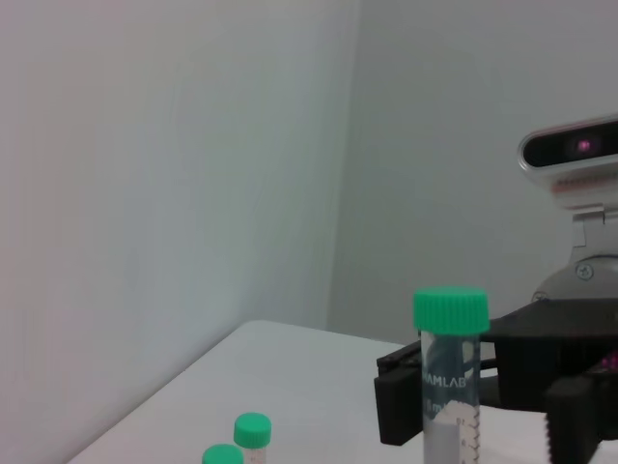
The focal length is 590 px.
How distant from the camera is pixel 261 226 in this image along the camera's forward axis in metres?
0.81

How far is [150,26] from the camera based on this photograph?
523 millimetres

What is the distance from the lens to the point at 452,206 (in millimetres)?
1043

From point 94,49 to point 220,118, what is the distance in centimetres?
21.2

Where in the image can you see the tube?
(451, 378)

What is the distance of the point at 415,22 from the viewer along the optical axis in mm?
1000

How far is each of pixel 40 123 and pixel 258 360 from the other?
39.9 centimetres

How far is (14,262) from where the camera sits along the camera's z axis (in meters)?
0.43

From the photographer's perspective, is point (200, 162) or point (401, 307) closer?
point (200, 162)

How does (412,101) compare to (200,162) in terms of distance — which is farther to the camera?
(412,101)

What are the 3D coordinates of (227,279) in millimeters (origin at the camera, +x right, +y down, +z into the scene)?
(-95, 58, 746)

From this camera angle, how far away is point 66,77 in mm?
442

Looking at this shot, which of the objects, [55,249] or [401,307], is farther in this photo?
[401,307]

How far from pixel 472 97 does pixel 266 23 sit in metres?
0.43

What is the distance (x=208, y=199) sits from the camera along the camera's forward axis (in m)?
0.67

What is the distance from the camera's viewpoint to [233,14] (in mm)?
651

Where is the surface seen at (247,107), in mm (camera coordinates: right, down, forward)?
(-67, -155, 718)

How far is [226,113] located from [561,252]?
641mm
